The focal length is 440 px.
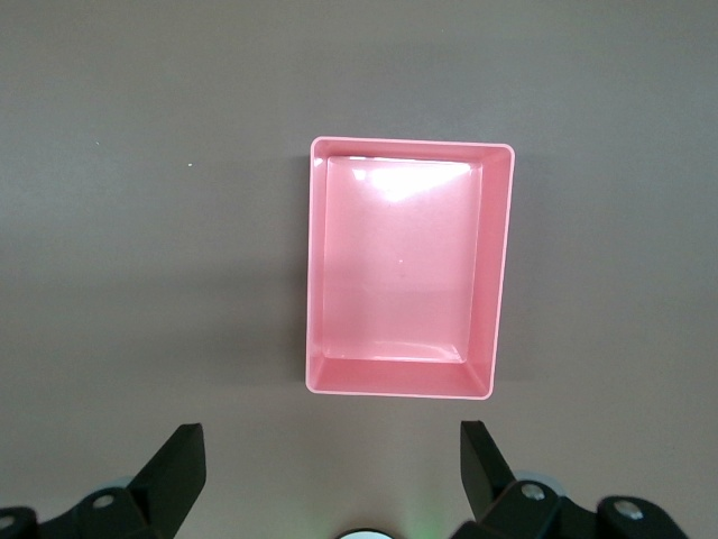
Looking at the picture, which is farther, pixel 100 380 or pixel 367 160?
pixel 100 380

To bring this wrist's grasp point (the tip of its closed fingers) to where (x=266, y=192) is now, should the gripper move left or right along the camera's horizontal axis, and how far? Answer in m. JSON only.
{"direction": "left", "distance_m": 0.125}

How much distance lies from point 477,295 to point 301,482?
1.339ft

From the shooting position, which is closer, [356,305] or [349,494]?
[356,305]

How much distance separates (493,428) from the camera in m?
0.672

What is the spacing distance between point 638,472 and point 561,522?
0.750 meters

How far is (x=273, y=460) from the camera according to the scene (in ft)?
2.261

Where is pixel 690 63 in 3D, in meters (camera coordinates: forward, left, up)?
(0.575, -0.439, 0.277)

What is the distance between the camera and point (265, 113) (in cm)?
59.8

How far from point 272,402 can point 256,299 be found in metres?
0.165

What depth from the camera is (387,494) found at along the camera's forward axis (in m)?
0.696

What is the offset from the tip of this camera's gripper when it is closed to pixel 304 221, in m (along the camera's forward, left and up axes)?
(0.460, 0.071, 0.131)

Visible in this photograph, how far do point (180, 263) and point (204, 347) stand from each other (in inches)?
5.22

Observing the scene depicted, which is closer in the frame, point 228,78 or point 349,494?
point 228,78

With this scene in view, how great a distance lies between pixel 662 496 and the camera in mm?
686

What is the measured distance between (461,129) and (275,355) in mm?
424

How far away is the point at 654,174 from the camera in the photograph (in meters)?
0.601

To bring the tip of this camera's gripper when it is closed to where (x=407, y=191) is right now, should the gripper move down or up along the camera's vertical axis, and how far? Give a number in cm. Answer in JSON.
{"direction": "up", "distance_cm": 17.3}

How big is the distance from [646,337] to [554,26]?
0.462 meters

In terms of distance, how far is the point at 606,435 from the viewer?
670 mm

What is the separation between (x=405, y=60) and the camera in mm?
583

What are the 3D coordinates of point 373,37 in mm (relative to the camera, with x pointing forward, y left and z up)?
(578, -15, 313)

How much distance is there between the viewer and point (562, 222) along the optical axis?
61.5 cm

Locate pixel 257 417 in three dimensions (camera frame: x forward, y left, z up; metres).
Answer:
(0.676, 0.163, -0.228)

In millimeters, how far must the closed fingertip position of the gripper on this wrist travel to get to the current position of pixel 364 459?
574
